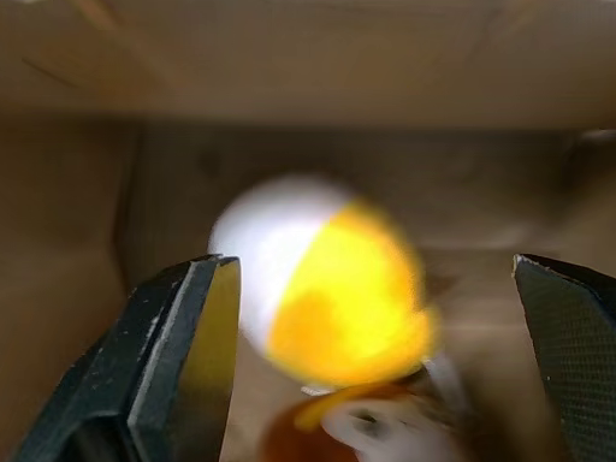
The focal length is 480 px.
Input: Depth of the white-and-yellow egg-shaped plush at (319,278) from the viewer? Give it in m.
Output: 0.155 meters
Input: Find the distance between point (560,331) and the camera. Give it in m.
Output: 0.086 meters
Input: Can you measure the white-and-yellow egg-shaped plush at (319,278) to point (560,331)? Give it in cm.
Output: 8.1 centimeters
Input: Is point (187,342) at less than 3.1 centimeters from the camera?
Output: Nope
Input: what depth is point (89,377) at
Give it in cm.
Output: 6.5 centimeters
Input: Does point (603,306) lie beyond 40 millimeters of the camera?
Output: Yep
